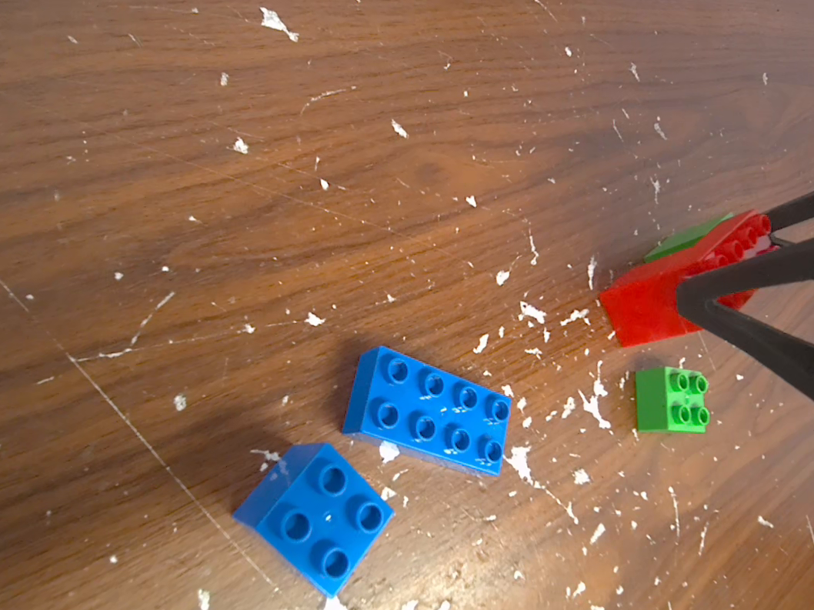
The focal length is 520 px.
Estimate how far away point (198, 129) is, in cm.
18.8
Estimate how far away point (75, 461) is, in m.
0.16
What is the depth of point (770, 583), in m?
0.33
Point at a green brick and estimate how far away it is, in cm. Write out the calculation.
Location: (668, 390)
Opposite edges: (636, 400), (704, 400)
Span in pixels = 704 - 636 = 68 px
Real span ≈ 3.7 cm
Distance = focal length × real span / span in pixels = 520 × 3.7 / 68 = 28.3 cm
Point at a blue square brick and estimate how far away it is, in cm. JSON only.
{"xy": [314, 508], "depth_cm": 15.3}
